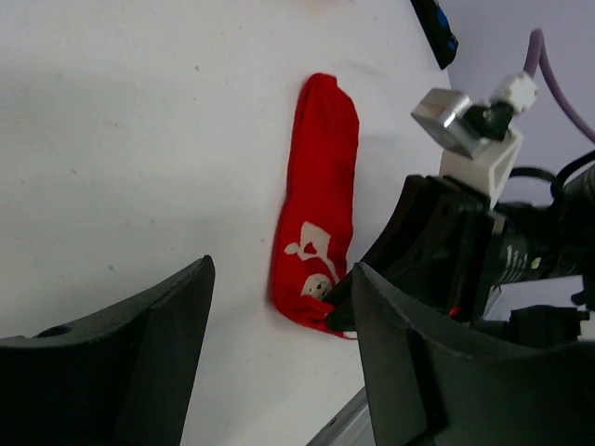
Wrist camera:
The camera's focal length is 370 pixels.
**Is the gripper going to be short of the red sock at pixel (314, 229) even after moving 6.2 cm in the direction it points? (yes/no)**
yes

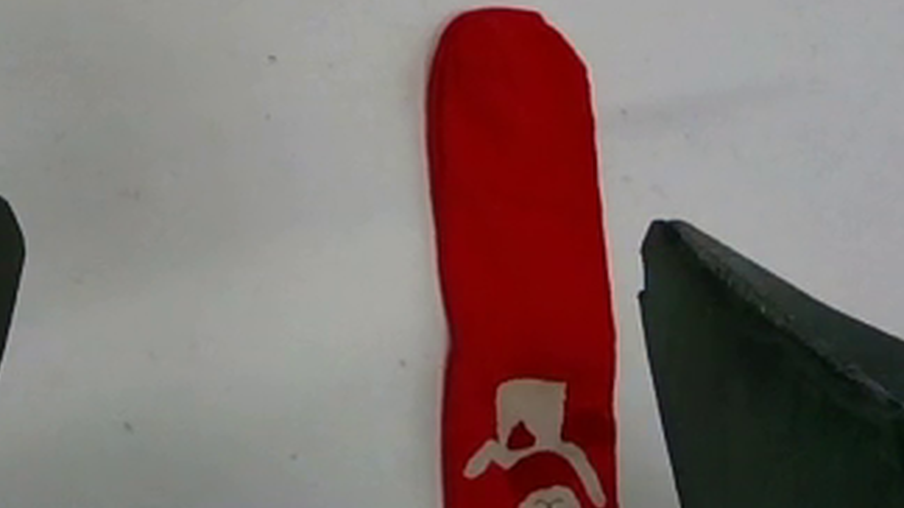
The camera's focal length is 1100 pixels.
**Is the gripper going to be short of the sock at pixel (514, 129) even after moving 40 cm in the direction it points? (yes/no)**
no

